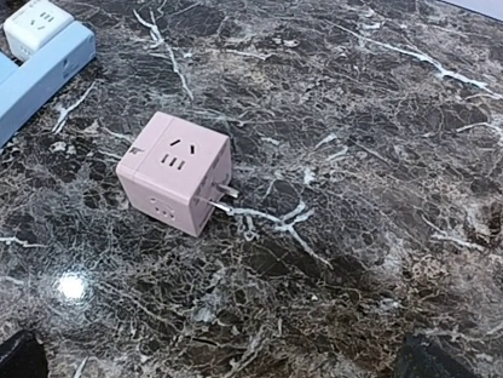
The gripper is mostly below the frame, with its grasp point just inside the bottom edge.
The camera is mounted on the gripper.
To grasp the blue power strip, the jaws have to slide left.
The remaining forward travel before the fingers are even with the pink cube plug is 179 mm.
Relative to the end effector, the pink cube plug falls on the left.
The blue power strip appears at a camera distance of 354 mm.
